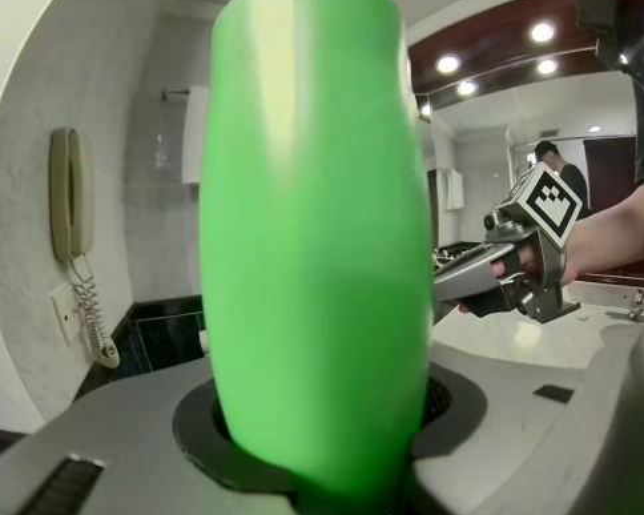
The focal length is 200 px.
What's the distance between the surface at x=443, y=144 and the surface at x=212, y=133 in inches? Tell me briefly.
Close to 98.5 inches.
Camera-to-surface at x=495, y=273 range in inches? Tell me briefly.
Depth: 6.0 inches.
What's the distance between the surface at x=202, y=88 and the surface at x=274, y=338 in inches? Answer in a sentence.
It's about 33.9 inches.
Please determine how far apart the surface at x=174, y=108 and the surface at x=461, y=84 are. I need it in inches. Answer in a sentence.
They're about 58.0 inches apart.
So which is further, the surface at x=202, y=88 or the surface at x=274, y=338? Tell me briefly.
The surface at x=202, y=88, by depth.
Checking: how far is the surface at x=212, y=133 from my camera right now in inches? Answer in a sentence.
The surface at x=212, y=133 sits about 2.1 inches away.
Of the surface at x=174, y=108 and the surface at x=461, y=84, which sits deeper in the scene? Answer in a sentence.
The more distant is the surface at x=461, y=84.
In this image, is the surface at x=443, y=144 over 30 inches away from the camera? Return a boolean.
True
